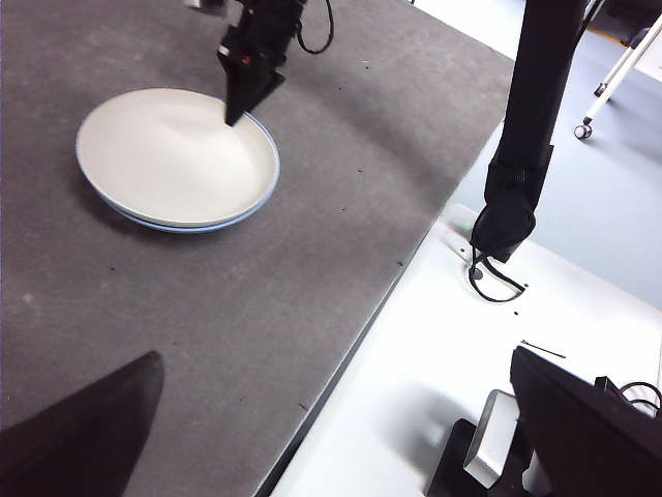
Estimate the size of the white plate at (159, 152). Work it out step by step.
True size ≈ 21.4 cm
Edge pixels: (78, 158), (278, 158)
Size in the image = 278 - 78 = 200 px
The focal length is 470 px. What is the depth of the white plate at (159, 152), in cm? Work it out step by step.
Depth = focal length · true size / size in the image = 470 · 21.4 / 200 = 50.3 cm
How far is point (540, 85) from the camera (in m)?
0.472
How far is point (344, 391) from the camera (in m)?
0.474
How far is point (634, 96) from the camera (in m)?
2.532
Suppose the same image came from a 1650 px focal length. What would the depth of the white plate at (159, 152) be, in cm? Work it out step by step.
Depth = focal length · true size / size in the image = 1650 · 21.4 / 200 = 176.6 cm
